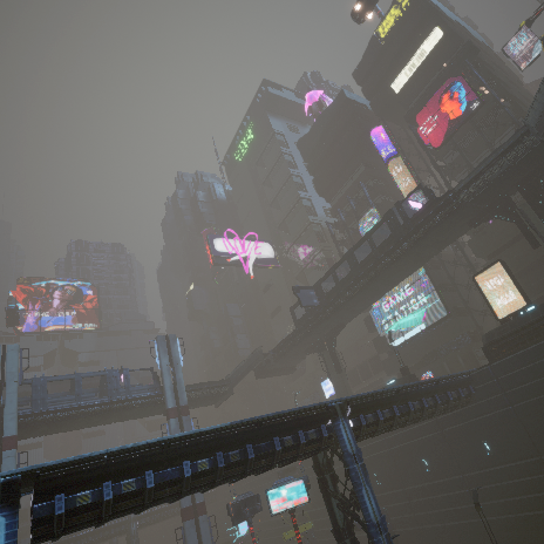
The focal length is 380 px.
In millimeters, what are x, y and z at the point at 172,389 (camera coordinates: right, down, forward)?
(-10020, 12208, 39312)

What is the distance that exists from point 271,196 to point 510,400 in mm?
62418

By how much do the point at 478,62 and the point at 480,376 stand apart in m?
33.9

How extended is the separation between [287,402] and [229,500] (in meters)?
22.9

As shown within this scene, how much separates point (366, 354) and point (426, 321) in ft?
50.8

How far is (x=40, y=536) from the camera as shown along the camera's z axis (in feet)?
39.3

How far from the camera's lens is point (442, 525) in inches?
1050

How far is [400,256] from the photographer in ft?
106

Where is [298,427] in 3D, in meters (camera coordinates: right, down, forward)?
(1.29, 7.25, 17.20)

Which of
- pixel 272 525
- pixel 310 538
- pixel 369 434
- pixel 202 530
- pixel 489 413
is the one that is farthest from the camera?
pixel 272 525

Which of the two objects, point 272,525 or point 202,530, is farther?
point 272,525

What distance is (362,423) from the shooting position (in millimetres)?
18823

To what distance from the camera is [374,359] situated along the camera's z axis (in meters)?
52.9

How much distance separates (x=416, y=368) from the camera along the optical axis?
42979mm

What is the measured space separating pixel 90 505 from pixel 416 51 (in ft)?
166

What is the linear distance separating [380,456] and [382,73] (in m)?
44.9

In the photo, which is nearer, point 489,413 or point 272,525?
point 489,413

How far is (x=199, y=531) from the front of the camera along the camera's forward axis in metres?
33.1

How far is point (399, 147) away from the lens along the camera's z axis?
4577cm

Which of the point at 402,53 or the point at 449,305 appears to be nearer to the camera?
the point at 449,305

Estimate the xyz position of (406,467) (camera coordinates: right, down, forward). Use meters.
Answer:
(11.28, 16.30, 29.93)

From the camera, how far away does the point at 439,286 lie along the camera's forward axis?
41.0 m

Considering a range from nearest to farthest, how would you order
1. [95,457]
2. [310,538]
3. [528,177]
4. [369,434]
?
[95,457]
[369,434]
[528,177]
[310,538]
